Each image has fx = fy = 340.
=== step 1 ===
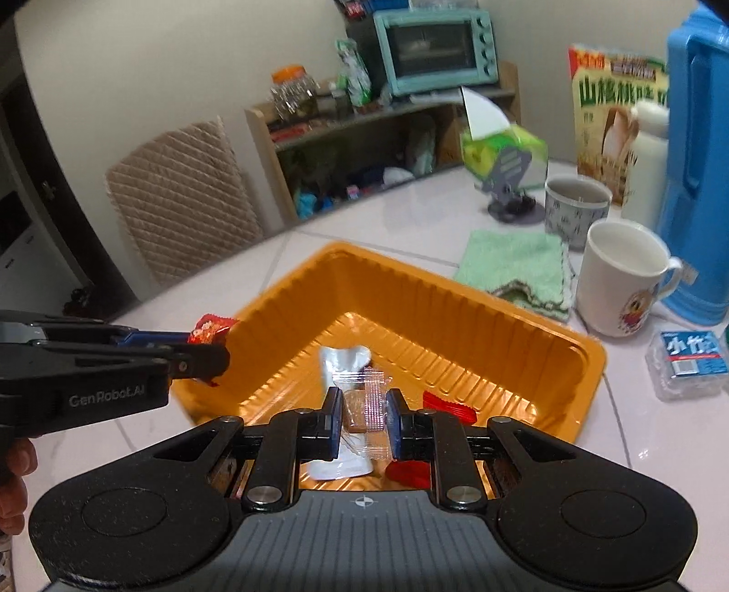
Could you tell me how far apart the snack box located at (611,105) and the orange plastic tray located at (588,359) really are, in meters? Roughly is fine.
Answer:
0.40
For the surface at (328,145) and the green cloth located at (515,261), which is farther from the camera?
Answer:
surface at (328,145)
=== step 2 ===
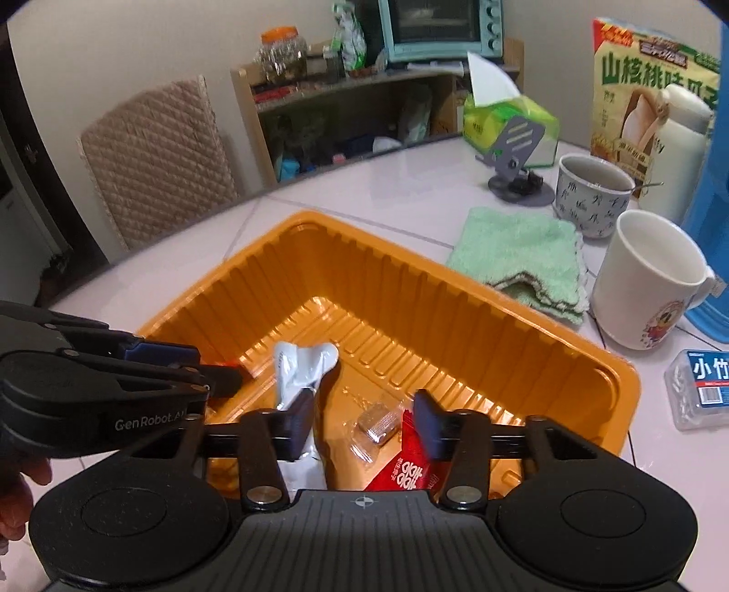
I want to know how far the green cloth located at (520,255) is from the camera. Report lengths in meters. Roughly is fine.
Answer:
0.26
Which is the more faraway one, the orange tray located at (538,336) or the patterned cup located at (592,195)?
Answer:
patterned cup
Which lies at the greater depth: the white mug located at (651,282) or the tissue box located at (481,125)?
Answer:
tissue box
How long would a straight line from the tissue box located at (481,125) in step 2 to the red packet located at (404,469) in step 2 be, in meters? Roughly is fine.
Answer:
0.46
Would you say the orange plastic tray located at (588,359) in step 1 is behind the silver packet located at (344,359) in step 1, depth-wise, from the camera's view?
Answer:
Nope
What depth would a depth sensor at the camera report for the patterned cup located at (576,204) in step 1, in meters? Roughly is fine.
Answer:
0.31
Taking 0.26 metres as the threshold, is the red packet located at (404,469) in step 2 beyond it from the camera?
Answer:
Nope
